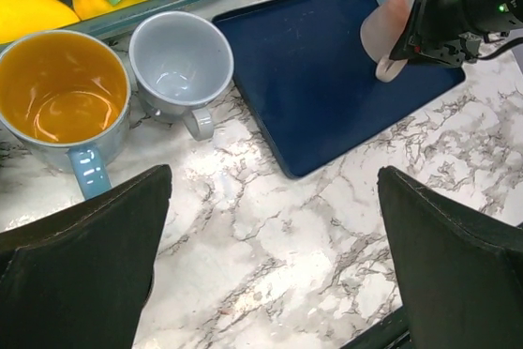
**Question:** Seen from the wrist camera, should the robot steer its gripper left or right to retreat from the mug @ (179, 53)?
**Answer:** right

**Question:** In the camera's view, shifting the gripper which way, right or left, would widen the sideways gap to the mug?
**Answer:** right

